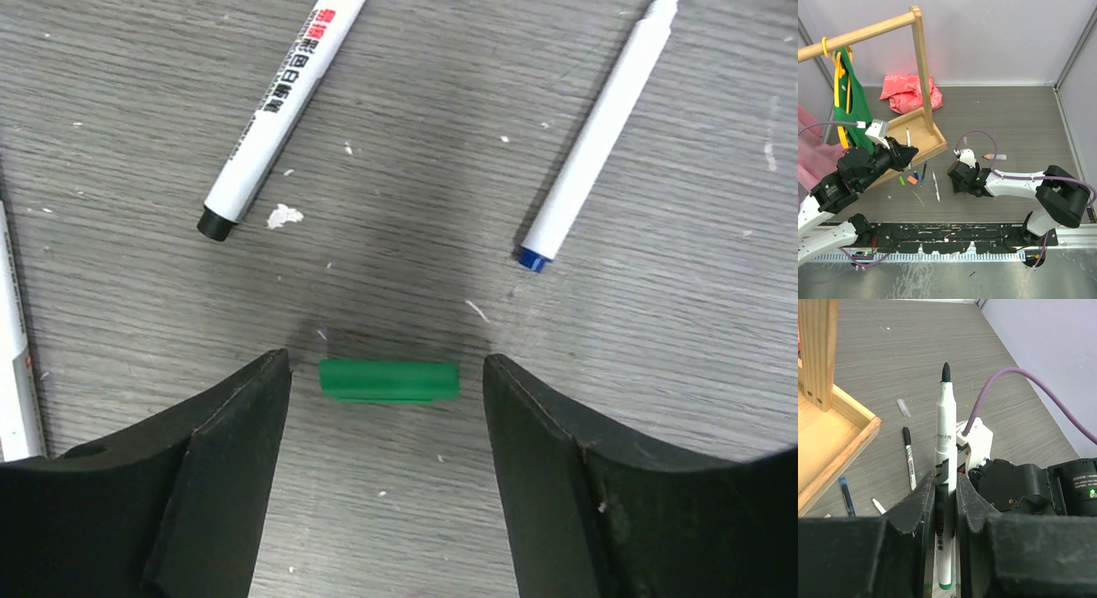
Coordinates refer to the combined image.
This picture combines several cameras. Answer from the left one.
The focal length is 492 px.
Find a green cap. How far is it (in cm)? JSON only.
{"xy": [388, 379], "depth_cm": 14.7}
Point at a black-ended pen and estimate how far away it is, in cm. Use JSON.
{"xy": [281, 105], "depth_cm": 12.8}
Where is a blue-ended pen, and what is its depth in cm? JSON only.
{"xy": [599, 137], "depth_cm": 13.3}
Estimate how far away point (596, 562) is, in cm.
6.8
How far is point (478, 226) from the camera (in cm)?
14.5
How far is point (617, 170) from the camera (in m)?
0.141
